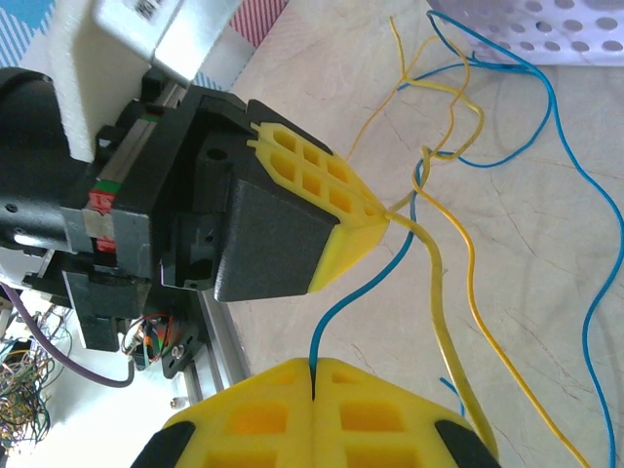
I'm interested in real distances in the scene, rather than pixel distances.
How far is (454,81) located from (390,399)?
10.61 inches

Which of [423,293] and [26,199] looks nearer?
[26,199]

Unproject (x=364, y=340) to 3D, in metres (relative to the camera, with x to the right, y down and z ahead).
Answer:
(0.037, 0.069, 0.250)

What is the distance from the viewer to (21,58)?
1.749ft

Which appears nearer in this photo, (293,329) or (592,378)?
(592,378)

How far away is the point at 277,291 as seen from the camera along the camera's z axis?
5.43 inches

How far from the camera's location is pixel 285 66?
50.2cm

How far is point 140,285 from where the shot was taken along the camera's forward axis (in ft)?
0.337

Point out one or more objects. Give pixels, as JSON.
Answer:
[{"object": "glossy blue cable", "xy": [314, 341]}]

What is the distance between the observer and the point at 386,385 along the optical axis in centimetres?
7.6

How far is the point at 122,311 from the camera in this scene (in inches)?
4.22

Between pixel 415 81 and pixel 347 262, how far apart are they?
0.227 m

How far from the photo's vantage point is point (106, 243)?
0.096 m

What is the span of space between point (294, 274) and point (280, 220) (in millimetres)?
25

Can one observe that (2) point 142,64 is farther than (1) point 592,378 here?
No

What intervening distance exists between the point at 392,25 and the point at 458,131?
16.7 cm

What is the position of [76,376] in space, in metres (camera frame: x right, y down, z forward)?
(-0.371, 0.227, 0.610)

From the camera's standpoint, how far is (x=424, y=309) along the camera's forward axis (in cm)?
22.8
